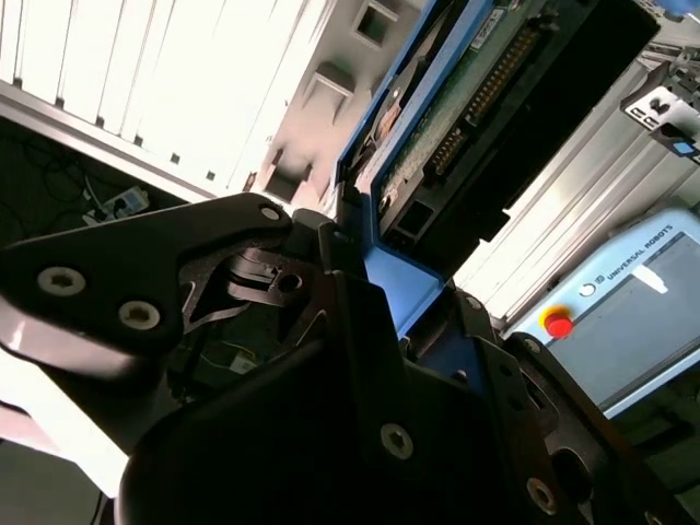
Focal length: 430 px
I'd like the distance from the camera to the spot at pixel (260, 206).
Options: 115 millimetres | 191 millimetres
115 millimetres
I'd like the distance from the camera to the spot at pixel (260, 229).
Options: 54 millimetres | 105 millimetres
105 millimetres
I'd like the distance from the camera to the spot at pixel (44, 218).
Options: 1414 millimetres | 963 millimetres | 656 millimetres | 2077 millimetres
1414 millimetres
I'd like the distance from the camera to the spot at pixel (69, 424).
Options: 148 millimetres | 98 millimetres | 43 millimetres | 65 millimetres
65 millimetres
I'd like the distance from the camera to the spot at pixel (596, 289).
Options: 486 millimetres | 851 millimetres
486 millimetres
I'd like the distance from the camera to the spot at pixel (130, 113).
Options: 815 millimetres | 430 millimetres | 1546 millimetres
430 millimetres
What's the camera depth reading for the spot at pixel (185, 49)?
Options: 72 millimetres | 225 millimetres | 398 millimetres | 127 millimetres
398 millimetres
